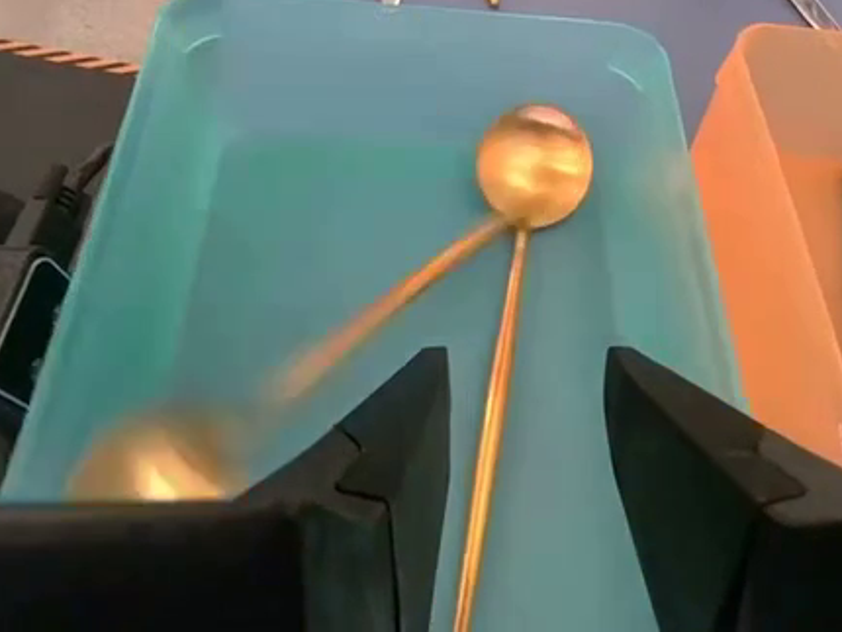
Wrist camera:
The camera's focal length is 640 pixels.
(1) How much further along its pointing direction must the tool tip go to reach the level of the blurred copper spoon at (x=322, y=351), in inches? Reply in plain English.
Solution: Only counting the approach direction, the blurred copper spoon at (x=322, y=351) is forward of the fingertip plane by 4.5 in.
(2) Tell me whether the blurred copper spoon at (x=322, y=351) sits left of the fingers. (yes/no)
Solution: Yes.
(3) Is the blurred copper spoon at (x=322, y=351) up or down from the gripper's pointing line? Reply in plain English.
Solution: To aim directly at the blurred copper spoon at (x=322, y=351), the end effector must shift, in its own frame, down.
